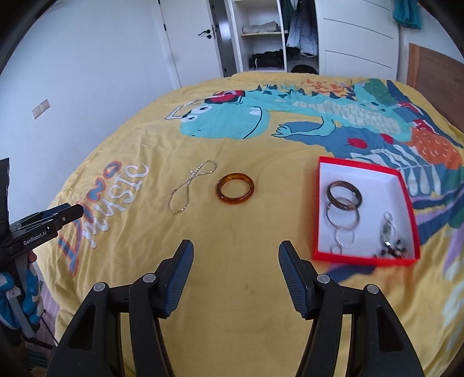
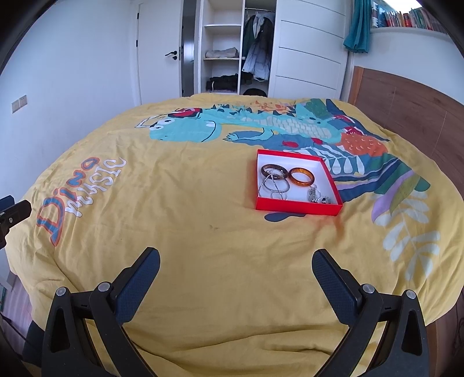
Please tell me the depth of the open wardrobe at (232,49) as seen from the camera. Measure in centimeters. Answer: 137.8cm from the camera.
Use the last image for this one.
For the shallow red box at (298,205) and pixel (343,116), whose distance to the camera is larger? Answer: pixel (343,116)
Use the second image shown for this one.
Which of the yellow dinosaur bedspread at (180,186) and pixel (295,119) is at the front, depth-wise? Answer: It's the yellow dinosaur bedspread at (180,186).
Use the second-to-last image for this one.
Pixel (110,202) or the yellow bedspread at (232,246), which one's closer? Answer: The yellow bedspread at (232,246), by the look of it.
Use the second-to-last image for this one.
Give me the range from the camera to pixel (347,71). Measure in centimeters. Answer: It's 96.5cm away.
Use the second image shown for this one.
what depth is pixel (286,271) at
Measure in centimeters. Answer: The camera is 27.7cm from pixel (286,271).
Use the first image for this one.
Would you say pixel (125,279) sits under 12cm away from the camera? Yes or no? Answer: No.
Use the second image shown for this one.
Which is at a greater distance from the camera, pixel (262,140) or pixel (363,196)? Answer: Pixel (262,140).
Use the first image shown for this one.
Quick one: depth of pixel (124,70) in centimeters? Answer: It's roughly 126.9cm from the lens.
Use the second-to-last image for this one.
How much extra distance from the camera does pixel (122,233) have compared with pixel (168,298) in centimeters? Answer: 26.3cm more distance.
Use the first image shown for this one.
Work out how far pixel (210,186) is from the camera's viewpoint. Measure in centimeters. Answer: 37.8cm or so.
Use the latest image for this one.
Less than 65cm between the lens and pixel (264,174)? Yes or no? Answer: Yes.
